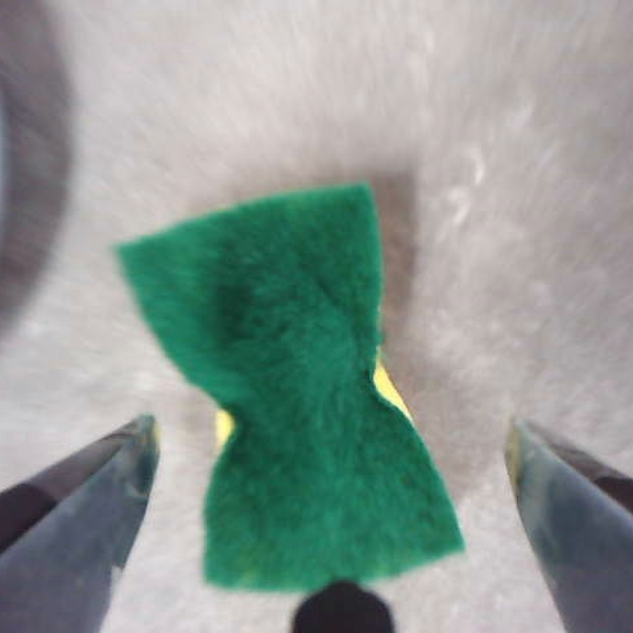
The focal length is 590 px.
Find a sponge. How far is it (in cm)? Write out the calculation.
Position in the image: (298, 397)
Edges: (239, 205), (340, 577)
Apparent size = √((340 − 239)² + (577 − 205)²) = 385 px
True size ≈ 9.7 cm
Depth = focal length × true size ÷ apparent size = 590 × 9.7 ÷ 385 = 14.9 cm
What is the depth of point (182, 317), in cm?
15.2
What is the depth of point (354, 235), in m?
0.149
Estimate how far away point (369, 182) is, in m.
0.182
